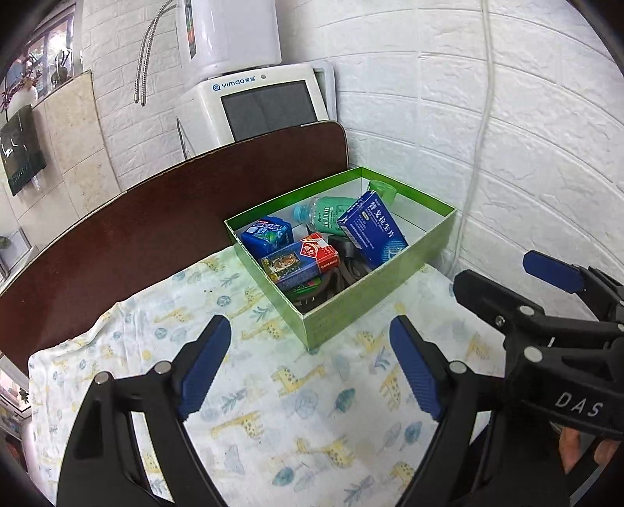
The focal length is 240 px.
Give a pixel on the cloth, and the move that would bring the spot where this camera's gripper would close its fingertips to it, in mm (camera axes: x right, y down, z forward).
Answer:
[273, 410], offset (-35, 110, 64)

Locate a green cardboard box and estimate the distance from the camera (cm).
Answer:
(374, 300), 27.0 cm

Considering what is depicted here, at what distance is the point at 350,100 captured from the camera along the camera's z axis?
0.36 m

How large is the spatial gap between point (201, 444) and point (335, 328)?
7.39 inches

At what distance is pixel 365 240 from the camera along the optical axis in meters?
0.27

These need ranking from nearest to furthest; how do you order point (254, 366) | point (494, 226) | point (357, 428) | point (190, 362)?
1. point (190, 362)
2. point (357, 428)
3. point (254, 366)
4. point (494, 226)

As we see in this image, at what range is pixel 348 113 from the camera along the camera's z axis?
1.239 ft

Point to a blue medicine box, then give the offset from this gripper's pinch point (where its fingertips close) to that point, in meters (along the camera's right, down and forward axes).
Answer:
[373,230], offset (0.073, -0.067, 0.143)

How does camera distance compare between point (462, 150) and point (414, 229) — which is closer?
point (462, 150)

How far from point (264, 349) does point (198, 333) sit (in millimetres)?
91

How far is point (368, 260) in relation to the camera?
0.28 metres

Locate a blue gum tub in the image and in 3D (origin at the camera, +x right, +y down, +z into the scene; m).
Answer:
(267, 236), at (-0.056, -0.028, 0.308)

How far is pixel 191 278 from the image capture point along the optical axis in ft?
1.05

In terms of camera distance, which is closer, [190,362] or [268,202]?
[190,362]

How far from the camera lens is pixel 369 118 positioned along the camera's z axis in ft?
1.16

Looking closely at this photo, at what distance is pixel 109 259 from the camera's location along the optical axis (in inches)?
9.15

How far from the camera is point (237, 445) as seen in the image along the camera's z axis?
0.17 meters

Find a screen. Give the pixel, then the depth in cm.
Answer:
[265,105], 32.6 cm

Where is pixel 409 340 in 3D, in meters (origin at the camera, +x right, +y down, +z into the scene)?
(0.040, 0.034, 0.088)

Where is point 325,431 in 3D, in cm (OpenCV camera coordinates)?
(1.3, 15.5, 17.5)

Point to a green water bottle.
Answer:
(328, 213)

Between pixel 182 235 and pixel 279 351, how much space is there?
199 millimetres

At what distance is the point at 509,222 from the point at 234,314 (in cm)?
39.4
